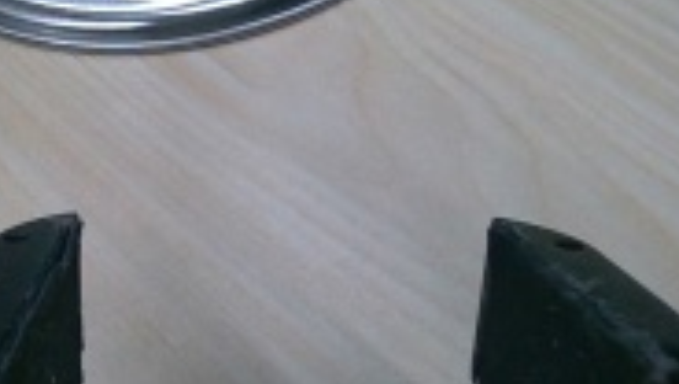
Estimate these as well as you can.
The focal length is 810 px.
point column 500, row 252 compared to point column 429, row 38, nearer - Point column 500, row 252
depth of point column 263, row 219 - 0.142 metres
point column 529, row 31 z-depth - 0.170 metres
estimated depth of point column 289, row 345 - 0.130 metres
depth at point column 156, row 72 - 0.159 metres
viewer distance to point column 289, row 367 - 0.128 metres
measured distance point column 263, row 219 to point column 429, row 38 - 0.053 metres
